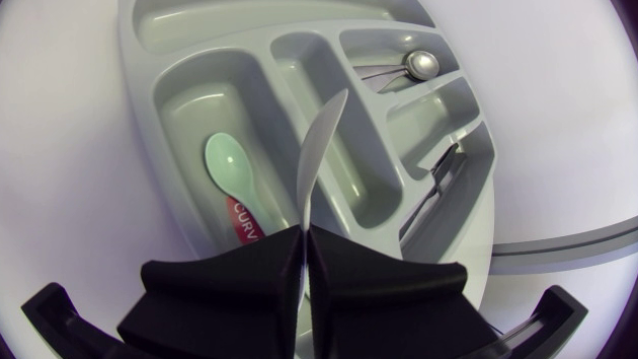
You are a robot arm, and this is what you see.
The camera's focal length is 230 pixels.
Depth reading at the knife seen at x=317, y=150?
3.5 inches
Identify whichever of the spot at x=251, y=152 and the organizer seen at x=140, y=59 lies farther from the camera.
The spot at x=251, y=152
Give me the difference in range between the spot at x=390, y=129 and the spot at x=217, y=82, the first being farther.
3.6 inches
Estimate how far from the lens the spot at x=286, y=46 is.
4.9 inches
depth from camera for the spot at x=211, y=137
4.6 inches
I'd like the distance from the camera to the spot at x=366, y=355.
1.2 inches
Can you tell how far the spot at x=221, y=53 is from the camera?
3.9 inches
